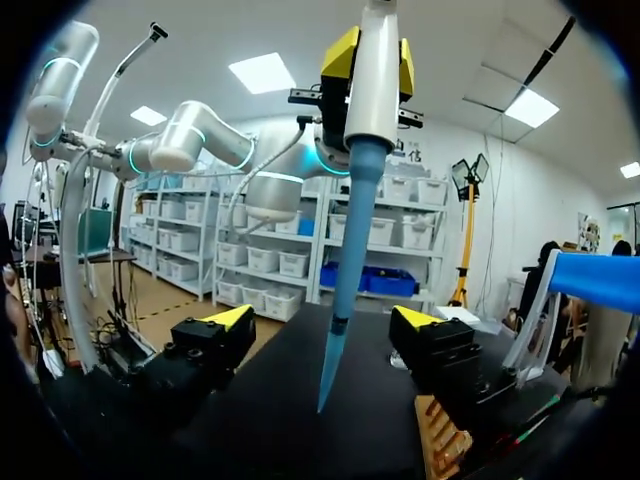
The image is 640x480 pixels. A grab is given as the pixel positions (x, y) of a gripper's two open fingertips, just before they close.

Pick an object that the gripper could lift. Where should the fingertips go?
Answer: [[297, 389], [346, 387]]

